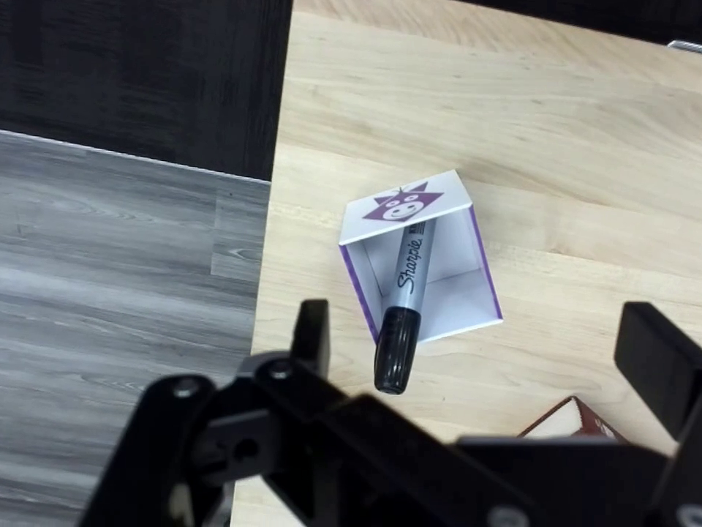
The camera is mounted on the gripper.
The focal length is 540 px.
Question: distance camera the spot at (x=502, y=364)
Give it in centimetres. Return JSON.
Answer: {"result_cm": 42.9}

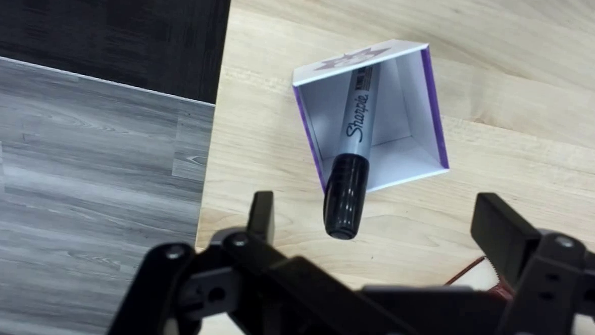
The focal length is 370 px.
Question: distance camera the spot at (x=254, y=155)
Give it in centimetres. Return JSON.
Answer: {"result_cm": 31.3}

